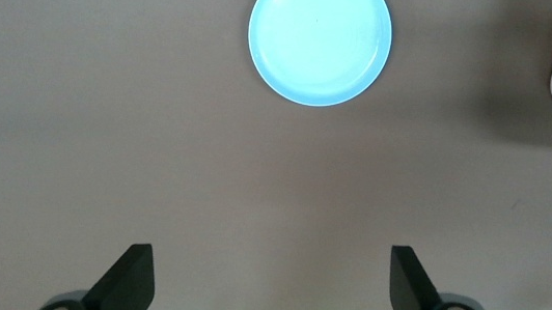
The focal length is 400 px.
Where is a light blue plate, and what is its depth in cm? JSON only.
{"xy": [320, 34], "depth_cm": 53.6}
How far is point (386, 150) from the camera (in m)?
0.588
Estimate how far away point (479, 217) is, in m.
0.617
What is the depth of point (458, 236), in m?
0.628
